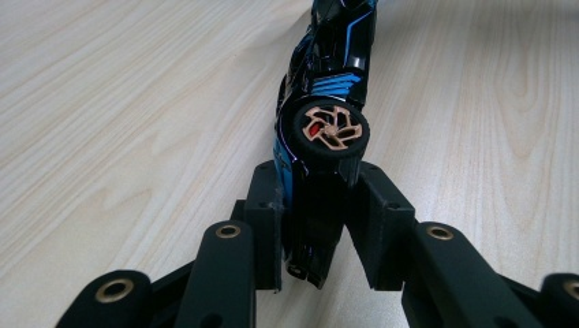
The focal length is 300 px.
Seen from the camera, pixel <148, 60> lies at a depth of 8.3 inches.
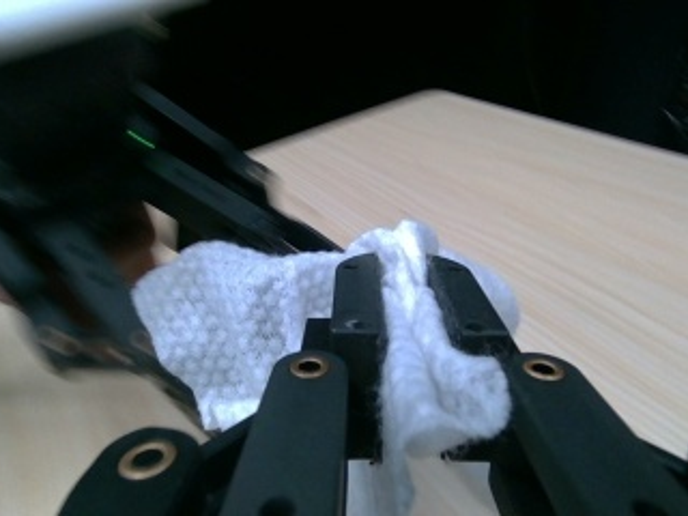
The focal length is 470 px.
Seen from the camera, pixel <536, 95> lies at a depth of 62.2 inches.
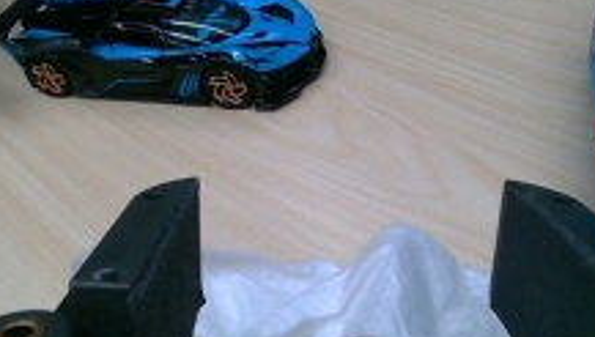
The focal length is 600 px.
Seen from the camera, pixel <34, 264> lies at a depth of 8.2 inches.
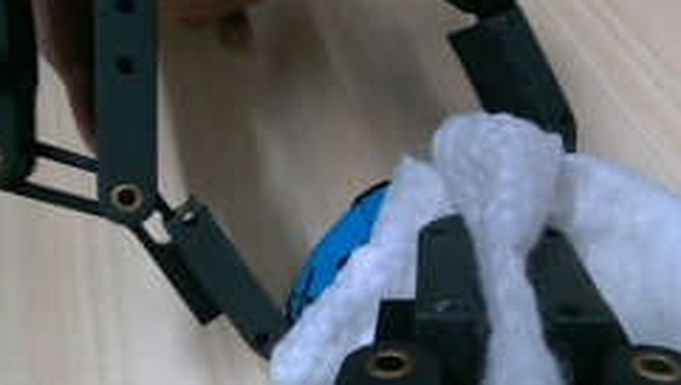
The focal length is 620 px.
Seen from the camera, pixel <24, 267> lies at a depth of 7.0 inches.
